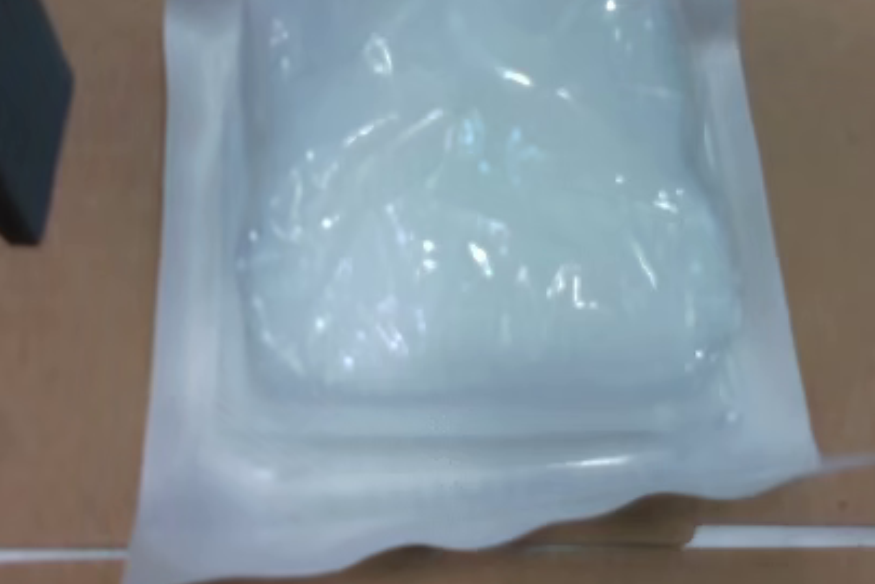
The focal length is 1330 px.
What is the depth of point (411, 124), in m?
0.129
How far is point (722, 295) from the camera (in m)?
0.131
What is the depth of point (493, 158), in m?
0.129
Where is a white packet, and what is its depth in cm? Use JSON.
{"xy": [469, 308], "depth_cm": 12.5}
